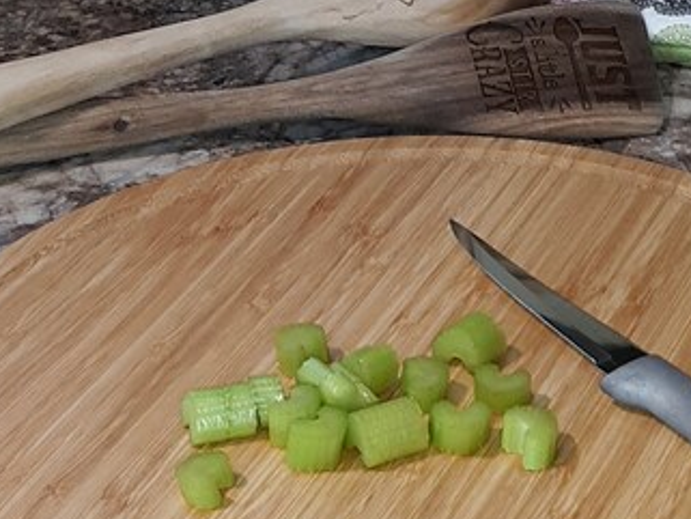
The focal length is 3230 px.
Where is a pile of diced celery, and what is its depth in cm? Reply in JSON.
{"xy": [367, 405], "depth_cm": 93.0}
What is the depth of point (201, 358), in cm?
97.1
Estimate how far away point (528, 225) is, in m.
1.034
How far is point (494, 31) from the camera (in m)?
1.126
